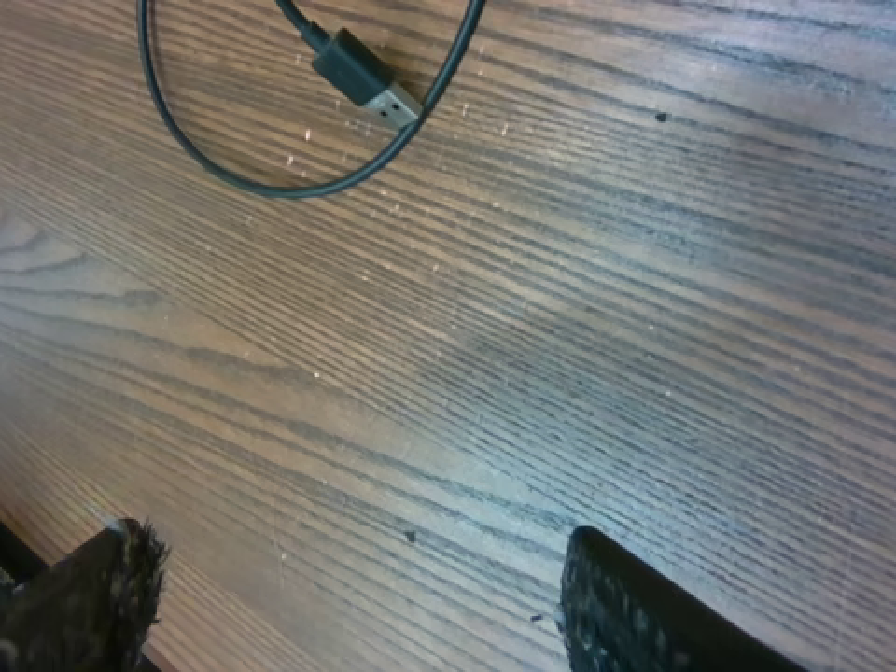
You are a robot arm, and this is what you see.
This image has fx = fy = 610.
Does the TCP fall short of the grey connector at [396, 105] after 45mm along its heading?
Yes

What lateral offset do the fingertips have to make up to be aligned with the grey connector at [396, 105] in mm?
Right: 7mm

What lateral and vertical jog brings the TCP onto the line toward the plug in mm?
Left: 5mm, then up: 69mm

vertical gripper-frame offset to the grey connector at [396, 105] in mm?
Up: 59mm

I need the approach-axis distance from the fingertips to the plug. (Unit: mm)
99mm

